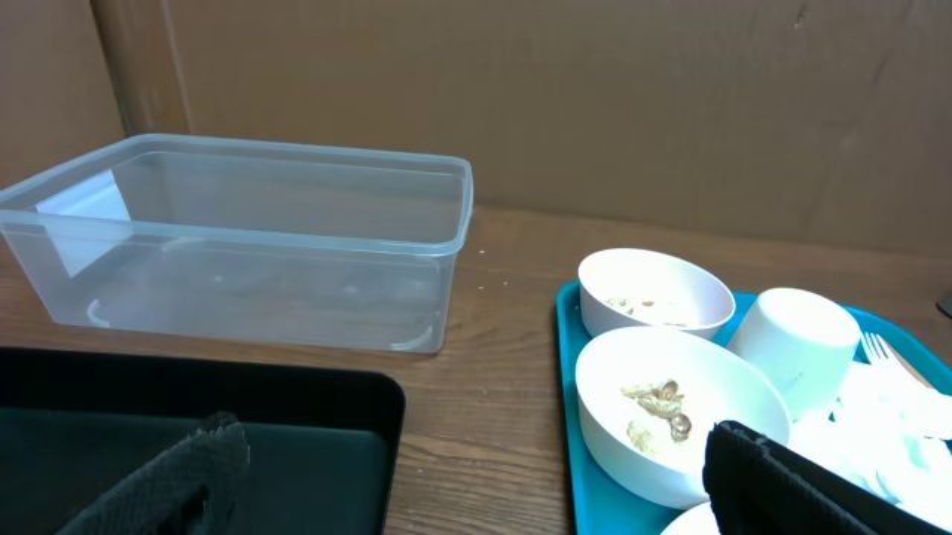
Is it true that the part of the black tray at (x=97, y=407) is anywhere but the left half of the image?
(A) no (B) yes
(A)
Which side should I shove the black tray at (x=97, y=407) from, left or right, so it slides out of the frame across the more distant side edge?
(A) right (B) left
(B)
